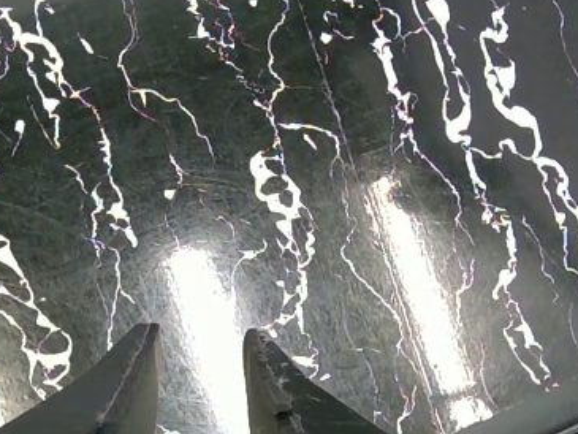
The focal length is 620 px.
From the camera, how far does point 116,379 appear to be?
0.100 meters

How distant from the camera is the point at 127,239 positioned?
34.0cm

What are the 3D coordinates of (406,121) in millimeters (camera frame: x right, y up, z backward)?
(71, 59, -400)

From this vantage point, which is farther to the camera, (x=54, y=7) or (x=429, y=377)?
(x=429, y=377)

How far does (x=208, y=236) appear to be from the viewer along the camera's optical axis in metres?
0.354

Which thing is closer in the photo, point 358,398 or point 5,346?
point 5,346

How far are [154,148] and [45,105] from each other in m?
0.065

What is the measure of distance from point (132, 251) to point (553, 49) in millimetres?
307

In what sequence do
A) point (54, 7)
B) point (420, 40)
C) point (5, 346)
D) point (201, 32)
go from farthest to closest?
point (420, 40) → point (201, 32) → point (54, 7) → point (5, 346)

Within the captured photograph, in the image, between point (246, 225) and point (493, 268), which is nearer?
point (246, 225)

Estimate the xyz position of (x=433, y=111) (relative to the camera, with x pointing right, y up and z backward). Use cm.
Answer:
(8.9, 6.5, -40.7)

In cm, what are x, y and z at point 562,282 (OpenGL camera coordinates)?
(17.7, -4.4, -42.4)

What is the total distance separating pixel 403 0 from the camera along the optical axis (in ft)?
1.339

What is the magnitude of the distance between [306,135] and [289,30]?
6.4 cm

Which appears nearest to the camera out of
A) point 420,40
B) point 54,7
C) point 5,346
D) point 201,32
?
point 5,346

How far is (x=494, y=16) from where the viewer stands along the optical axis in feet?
1.403

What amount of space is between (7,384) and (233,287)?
13.6 cm

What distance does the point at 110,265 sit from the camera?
335 mm

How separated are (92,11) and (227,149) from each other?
0.109 meters

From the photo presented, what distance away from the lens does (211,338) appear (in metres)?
0.348

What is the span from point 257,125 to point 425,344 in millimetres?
169

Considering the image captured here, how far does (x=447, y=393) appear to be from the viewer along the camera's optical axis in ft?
1.283

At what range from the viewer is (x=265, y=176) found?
368mm
